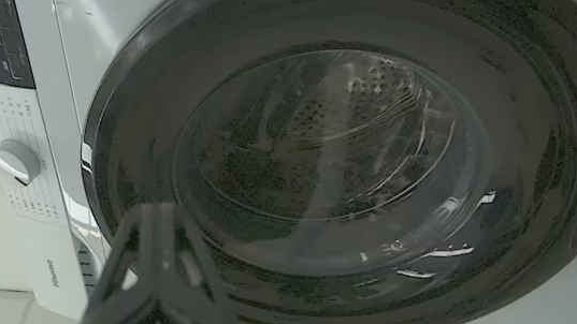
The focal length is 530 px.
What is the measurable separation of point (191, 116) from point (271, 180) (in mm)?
143

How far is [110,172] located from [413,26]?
291 mm

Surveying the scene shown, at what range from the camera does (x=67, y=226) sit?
608mm

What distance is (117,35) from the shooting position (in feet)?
1.49

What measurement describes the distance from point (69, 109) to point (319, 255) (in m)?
0.34

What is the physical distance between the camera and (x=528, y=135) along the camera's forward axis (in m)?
0.50

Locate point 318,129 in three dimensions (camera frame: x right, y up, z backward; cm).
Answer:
(2.8, 3.4, -57.3)

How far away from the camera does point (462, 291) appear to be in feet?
2.05

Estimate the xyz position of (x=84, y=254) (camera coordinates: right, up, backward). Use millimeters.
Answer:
(-256, -118, -635)

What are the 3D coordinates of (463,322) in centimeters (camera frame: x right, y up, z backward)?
(19.3, -18.4, -65.9)

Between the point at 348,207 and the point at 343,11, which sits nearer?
the point at 343,11

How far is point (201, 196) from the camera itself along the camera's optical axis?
0.60 meters

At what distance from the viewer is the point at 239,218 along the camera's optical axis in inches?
24.90

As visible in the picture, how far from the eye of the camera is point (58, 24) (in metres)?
0.45

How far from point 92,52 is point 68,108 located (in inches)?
2.89

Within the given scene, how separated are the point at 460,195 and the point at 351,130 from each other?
0.426 ft

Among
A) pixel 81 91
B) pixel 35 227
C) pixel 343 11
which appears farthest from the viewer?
pixel 35 227

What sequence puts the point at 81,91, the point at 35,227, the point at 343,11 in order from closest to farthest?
the point at 343,11, the point at 81,91, the point at 35,227

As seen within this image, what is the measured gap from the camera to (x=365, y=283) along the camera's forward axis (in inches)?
25.81

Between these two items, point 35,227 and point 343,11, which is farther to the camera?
point 35,227

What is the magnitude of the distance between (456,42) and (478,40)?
15 mm

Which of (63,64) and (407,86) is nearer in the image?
(63,64)

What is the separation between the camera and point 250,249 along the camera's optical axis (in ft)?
2.13
